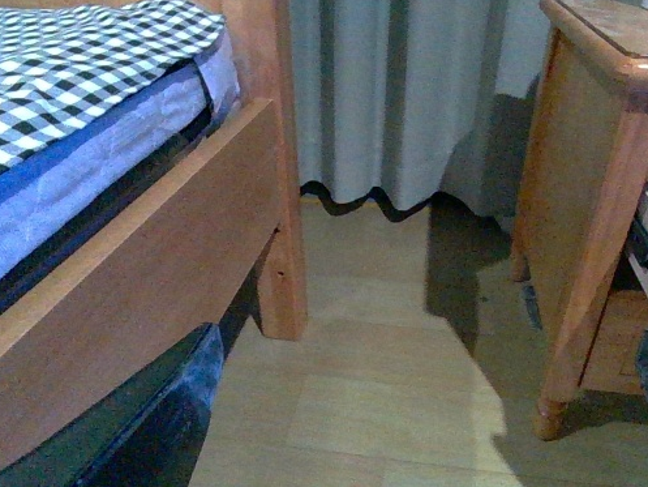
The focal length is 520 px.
Straight-line distance, gripper fingertips to the checked cover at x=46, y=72? No need to be exact.
Answer:
Around 35 cm to the checked cover.
